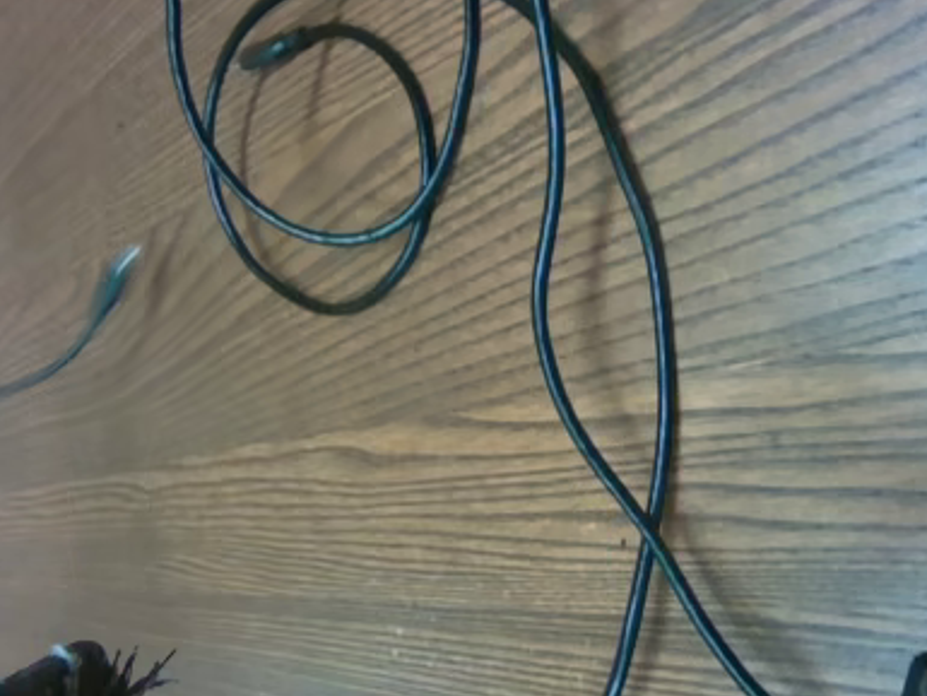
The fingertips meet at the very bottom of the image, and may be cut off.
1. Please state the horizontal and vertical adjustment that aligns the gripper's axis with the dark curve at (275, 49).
104 mm to the left; 71 mm up
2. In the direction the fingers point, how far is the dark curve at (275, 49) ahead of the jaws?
About 281 mm
